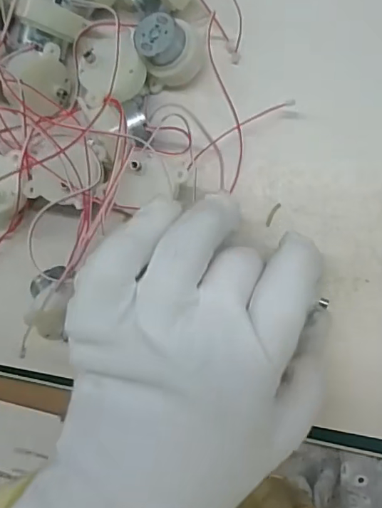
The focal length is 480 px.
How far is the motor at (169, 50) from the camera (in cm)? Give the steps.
Opposite edges: (167, 13), (167, 89)
True size: about 4.0 cm
Size in pixels = 89 - 13 = 76 px
Depth = focal length * true size / size in pixels = 480 * 4.0 / 76 = 25.3 cm
